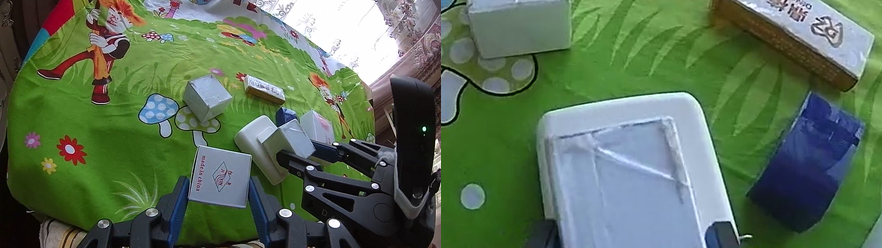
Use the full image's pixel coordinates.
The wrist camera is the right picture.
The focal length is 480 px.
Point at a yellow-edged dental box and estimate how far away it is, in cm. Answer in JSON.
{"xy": [792, 25], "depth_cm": 20.7}
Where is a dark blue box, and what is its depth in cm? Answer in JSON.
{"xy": [807, 169], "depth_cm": 16.8}
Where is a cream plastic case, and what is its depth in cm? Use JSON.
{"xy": [702, 158], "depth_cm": 16.4}
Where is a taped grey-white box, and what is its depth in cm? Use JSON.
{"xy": [629, 208], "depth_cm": 10.9}
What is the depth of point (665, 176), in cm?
11.2
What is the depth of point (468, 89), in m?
0.19
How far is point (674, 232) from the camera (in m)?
0.11
